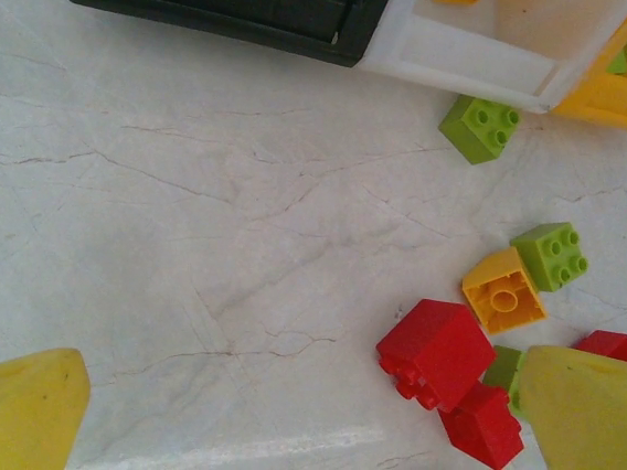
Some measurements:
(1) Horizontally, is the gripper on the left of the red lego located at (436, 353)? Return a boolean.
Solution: True
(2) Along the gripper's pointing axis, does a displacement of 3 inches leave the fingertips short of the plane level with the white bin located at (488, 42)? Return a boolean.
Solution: True
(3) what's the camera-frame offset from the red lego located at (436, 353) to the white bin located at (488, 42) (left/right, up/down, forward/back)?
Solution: Right by 1.2 inches, up by 5.7 inches, forward by 0.5 inches
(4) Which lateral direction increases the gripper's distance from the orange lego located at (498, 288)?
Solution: Left
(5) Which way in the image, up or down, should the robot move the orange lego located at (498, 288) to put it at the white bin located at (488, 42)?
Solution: Up
